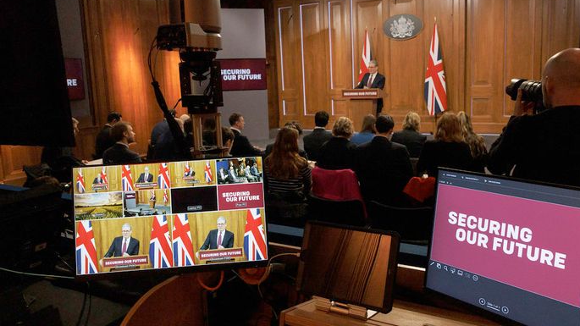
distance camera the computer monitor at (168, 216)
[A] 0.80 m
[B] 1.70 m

[B] 1.70 m

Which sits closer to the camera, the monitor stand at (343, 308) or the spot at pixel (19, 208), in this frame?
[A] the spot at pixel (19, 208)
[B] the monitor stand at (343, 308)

[B] the monitor stand at (343, 308)

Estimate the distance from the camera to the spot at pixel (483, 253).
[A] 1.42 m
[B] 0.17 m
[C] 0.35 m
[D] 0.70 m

[A] 1.42 m

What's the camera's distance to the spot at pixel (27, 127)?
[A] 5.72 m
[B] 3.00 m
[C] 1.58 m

[C] 1.58 m

